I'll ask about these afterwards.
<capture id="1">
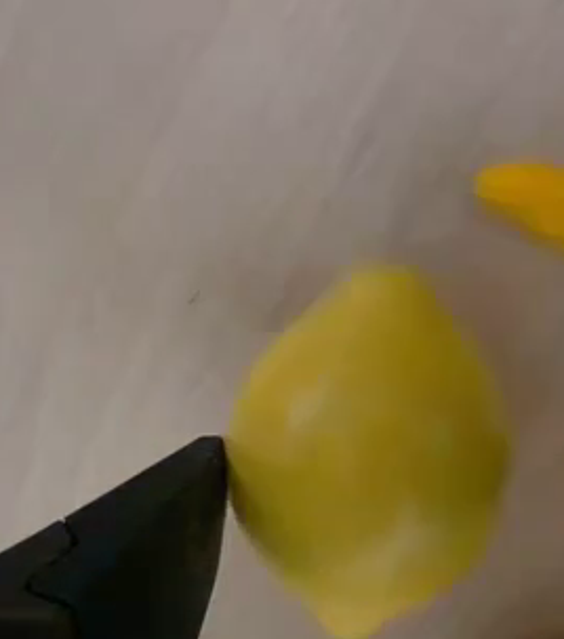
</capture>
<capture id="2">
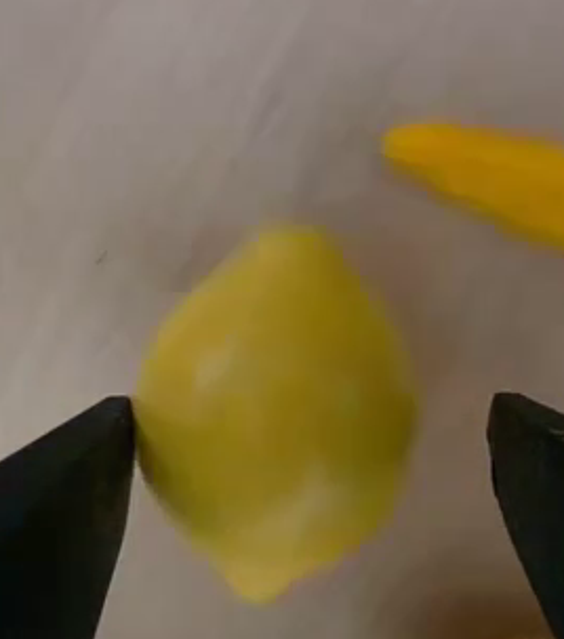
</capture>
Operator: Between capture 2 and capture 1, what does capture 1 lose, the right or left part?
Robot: Right
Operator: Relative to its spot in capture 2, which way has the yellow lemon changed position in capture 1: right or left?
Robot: Right
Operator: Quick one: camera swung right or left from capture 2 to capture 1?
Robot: Left
